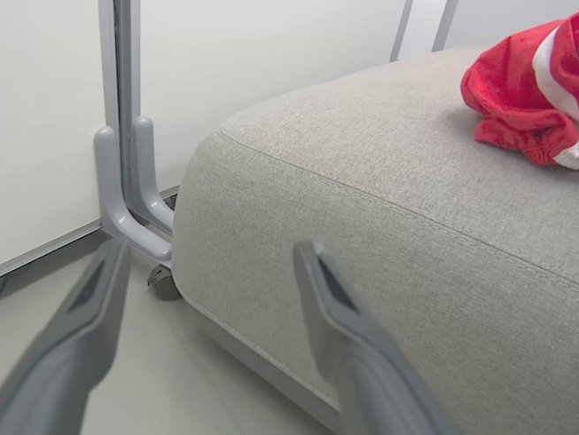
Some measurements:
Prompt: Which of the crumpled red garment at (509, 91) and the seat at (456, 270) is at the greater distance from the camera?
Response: I think the crumpled red garment.

